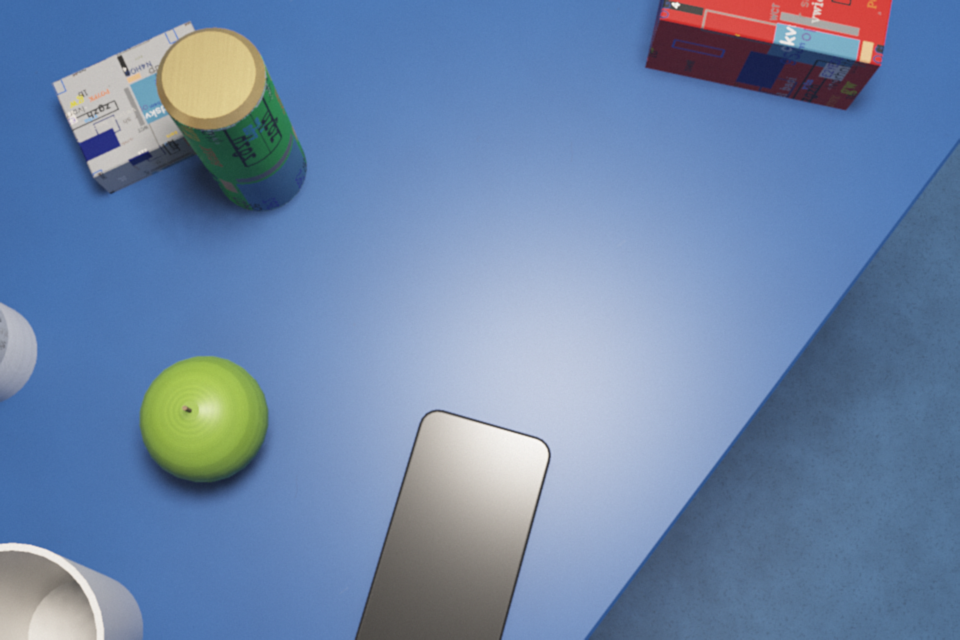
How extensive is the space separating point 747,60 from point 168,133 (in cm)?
33.4

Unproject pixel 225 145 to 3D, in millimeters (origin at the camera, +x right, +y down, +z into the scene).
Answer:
(-126, -87, 561)

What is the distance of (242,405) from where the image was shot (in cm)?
58.9

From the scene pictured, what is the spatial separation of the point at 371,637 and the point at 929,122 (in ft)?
1.449

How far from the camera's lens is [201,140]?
1.827 feet

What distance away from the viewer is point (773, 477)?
53.61 inches

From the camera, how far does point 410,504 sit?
2.039 ft

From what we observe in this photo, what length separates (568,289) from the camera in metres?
0.655

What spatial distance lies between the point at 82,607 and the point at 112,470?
75 mm

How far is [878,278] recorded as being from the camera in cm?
141.4

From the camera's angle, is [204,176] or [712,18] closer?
[712,18]

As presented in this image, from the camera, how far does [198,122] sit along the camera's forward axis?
53.9 cm

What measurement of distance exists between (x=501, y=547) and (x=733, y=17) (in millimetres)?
318

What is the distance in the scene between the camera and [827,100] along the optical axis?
670mm

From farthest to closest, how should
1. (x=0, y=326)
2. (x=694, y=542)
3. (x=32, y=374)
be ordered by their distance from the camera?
(x=694, y=542) > (x=32, y=374) > (x=0, y=326)

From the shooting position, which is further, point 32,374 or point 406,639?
point 32,374

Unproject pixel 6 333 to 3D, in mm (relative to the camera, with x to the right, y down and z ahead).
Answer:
(-255, 7, 609)
